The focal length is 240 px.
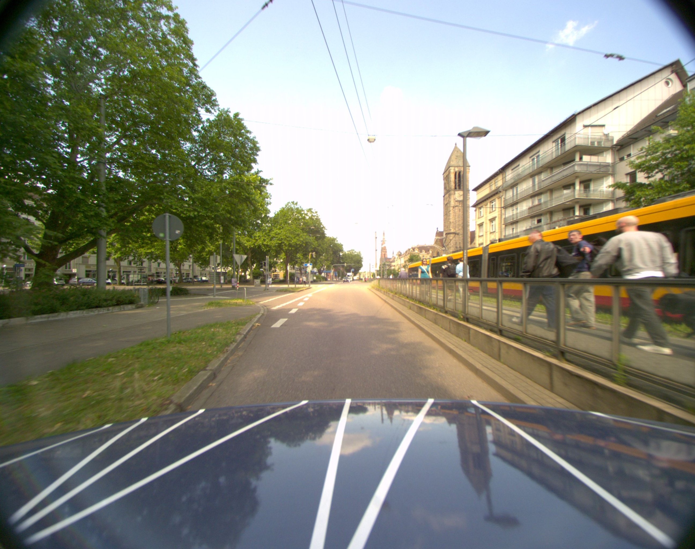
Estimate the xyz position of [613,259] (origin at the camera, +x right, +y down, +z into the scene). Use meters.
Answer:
(3.45, -0.22, 3.18)

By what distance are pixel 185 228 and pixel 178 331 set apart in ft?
74.2

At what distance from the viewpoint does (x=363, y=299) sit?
55.7 feet

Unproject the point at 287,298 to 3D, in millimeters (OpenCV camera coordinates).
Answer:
(-4607, 1607, 18183)

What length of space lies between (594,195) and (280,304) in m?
33.8

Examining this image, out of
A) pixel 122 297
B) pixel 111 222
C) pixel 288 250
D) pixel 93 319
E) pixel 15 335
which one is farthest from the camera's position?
pixel 288 250

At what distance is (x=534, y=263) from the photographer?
4.16 metres

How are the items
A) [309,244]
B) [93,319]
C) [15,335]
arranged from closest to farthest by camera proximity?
[15,335]
[93,319]
[309,244]

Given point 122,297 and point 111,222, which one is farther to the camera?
point 111,222

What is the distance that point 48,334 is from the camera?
6.30 metres

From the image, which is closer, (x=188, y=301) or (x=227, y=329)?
(x=227, y=329)

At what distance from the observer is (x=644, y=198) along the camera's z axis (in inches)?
654

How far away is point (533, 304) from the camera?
4.35m

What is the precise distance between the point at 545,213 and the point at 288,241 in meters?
40.5

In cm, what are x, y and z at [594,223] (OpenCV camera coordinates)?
(839, -183, 836)

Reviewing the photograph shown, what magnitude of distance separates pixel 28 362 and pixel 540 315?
9208mm

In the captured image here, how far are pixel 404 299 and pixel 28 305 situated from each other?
1272cm

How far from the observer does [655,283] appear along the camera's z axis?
9.62 ft

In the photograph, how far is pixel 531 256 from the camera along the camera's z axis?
420 cm

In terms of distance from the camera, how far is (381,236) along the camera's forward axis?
114ft

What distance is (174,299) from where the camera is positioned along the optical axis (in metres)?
17.7

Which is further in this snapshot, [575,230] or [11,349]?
[575,230]

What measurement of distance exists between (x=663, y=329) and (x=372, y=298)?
47.8ft
